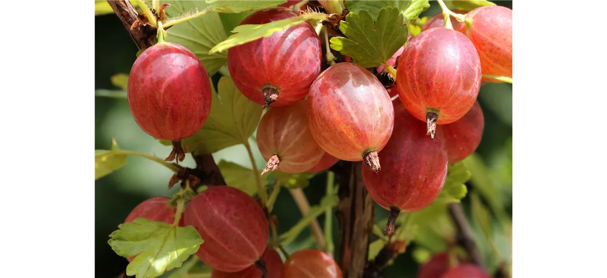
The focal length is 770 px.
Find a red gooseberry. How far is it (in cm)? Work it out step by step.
Location: (407, 170)
Edges: (388, 234), (421, 123)
Size in the image = sqrt((421 - 388)^2 + (234 - 123)^2) = 116 px
Real size ≈ 2.6 cm
Depth = focal length * real size / size in the image = 770 * 2.6 / 116 = 17.3 cm
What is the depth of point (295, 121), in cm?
17.4
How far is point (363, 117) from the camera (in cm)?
16.0
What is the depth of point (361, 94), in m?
0.161
